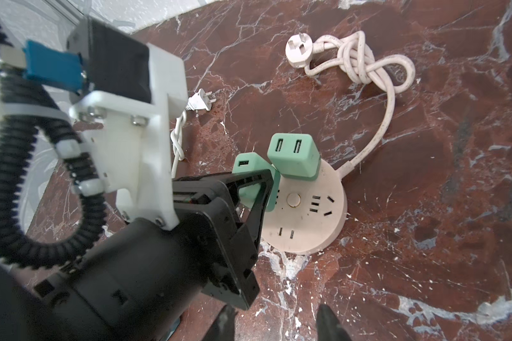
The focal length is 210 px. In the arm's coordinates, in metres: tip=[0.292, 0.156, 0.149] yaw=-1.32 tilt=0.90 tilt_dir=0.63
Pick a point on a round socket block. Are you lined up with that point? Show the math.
Round socket block: pixel (302, 226)
Going straight down, the gripper lands at: (329, 292)
Offset right in the image ≈ -0.015 m
Offset up in the image ≈ 0.059 m
Image right, in the arm's axes = (cos(yaw), sin(yaw)) = (cos(-1.32), sin(-1.32)) = (0.248, -0.969)
Image up, in the arm's axes = (-sin(yaw), cos(yaw)) = (0.969, 0.248)
Move = offset right × image right + offset up × image up = -0.015 × (0.248, -0.969) + 0.059 × (0.969, 0.248) = (0.053, 0.029) m
Goal = tip + move = (0.292, 0.156) + (0.053, 0.029) = (0.345, 0.185) m
Distance to move = √(0.053² + 0.029²) = 0.060 m
Lined up (within 0.02 m)? 0.060 ≥ 0.02, so no
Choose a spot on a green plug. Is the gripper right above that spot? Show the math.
Green plug: pixel (294, 155)
Going straight down, the gripper lands at: (329, 292)
Offset right in the image ≈ -0.006 m
Offset up in the image ≈ 0.108 m
Image right, in the arm's axes = (cos(yaw), sin(yaw)) = (cos(-1.32), sin(-1.32)) = (0.248, -0.969)
Image up, in the arm's axes = (-sin(yaw), cos(yaw)) = (0.969, 0.248)
Move = offset right × image right + offset up × image up = -0.006 × (0.248, -0.969) + 0.108 × (0.969, 0.248) = (0.103, 0.033) m
Goal = tip + move = (0.292, 0.156) + (0.103, 0.033) = (0.395, 0.189) m
Distance to move = √(0.103² + 0.033²) = 0.108 m
Lined up (within 0.02 m)? 0.108 ≥ 0.02, so no
